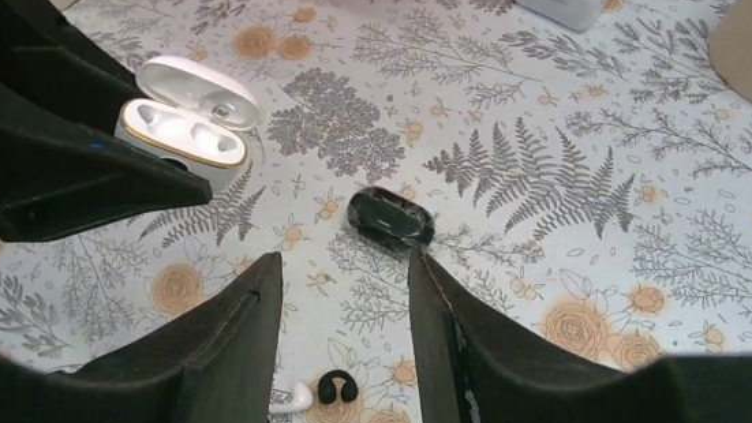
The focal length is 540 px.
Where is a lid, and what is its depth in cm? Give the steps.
Location: (180, 82)
Opposite edges: (139, 66), (260, 114)
Apparent size = √((260 − 139)² + (114 − 66)²) = 130 px
Physical size ≈ 5.2 cm
Depth = focal length × physical size ÷ apparent size = 540 × 5.2 ÷ 130 = 21.6 cm
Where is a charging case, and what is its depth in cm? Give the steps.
Location: (195, 112)
Opposite edges: (138, 87), (248, 150)
Apparent size = √((248 − 138)² + (150 − 87)²) = 127 px
Physical size ≈ 5.3 cm
Depth = focal length × physical size ÷ apparent size = 540 × 5.3 ÷ 127 = 22.5 cm
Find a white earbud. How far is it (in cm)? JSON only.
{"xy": [302, 396], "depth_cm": 35.8}
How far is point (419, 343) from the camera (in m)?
0.126
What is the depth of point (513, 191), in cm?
41.0
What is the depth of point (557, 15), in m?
0.464
